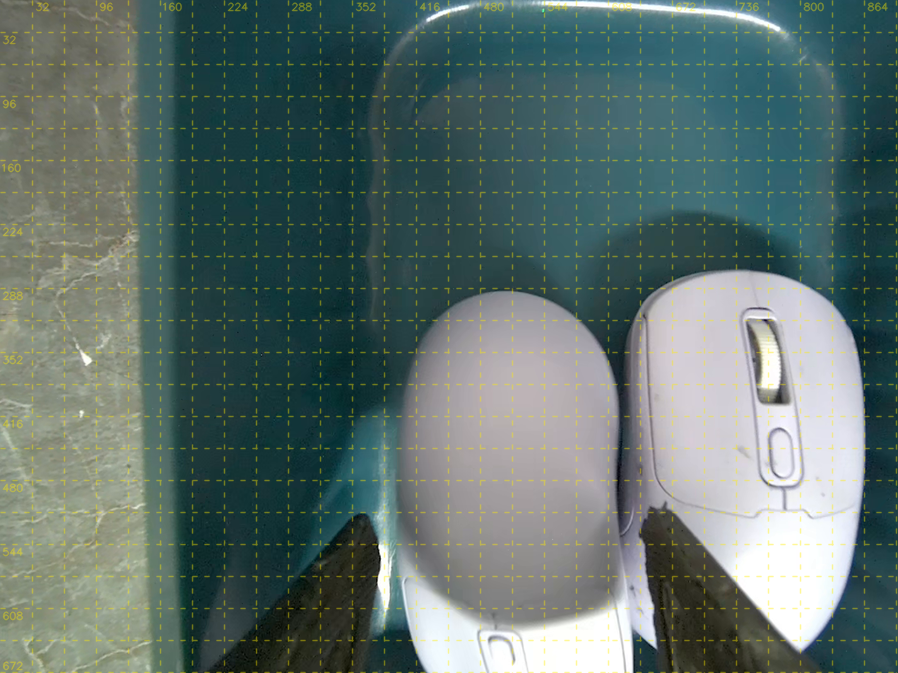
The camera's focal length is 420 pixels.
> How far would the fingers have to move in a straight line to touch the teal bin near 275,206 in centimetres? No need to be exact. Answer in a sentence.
From the end effector fingertips to the teal bin near 275,206 it is 9 cm.
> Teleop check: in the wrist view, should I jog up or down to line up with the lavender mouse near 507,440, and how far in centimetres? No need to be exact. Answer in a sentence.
In tool coordinates, the vertical delta from the gripper's pointing axis to the lavender mouse near 507,440 is 2 cm up.
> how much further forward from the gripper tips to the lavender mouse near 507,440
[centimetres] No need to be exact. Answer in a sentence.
In the pointing direction, the distance still to close between the jaws and the lavender mouse near 507,440 is 1 cm.
